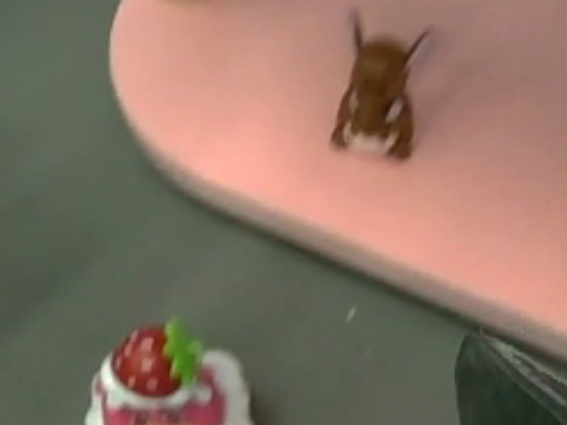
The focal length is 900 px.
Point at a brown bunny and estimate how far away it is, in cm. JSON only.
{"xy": [375, 116], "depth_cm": 30.9}
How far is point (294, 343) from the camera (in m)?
0.321
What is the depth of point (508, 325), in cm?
29.4
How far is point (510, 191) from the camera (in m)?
0.312
